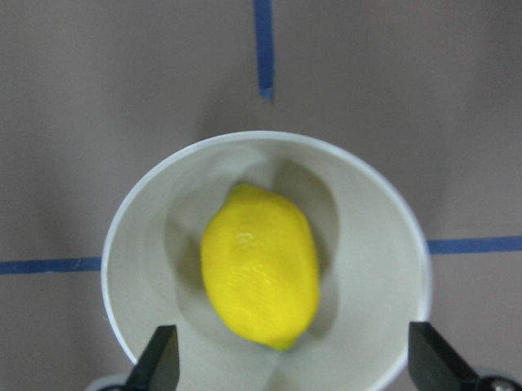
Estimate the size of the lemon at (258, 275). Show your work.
Real span ~ 7.5 cm
Edge pixels: (238, 334), (285, 199)
Span in the image = sqrt((285 - 238)**2 + (334 - 199)**2) = 143 px
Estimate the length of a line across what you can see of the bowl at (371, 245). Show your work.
Real span ~ 14.6 cm
Edge pixels: (103, 261), (429, 261)
Span in the image = 429 - 103 = 326 px
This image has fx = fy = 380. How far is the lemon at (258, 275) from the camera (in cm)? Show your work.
Depth = focal length * real span / span in the image = 380 * 7.5 / 143 = 19.9 cm
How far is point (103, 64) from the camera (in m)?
0.221
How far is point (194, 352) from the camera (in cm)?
21.3
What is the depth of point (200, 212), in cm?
24.2
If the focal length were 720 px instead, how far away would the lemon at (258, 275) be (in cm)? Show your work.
Depth = focal length * real span / span in the image = 720 * 7.5 / 143 = 37.8 cm
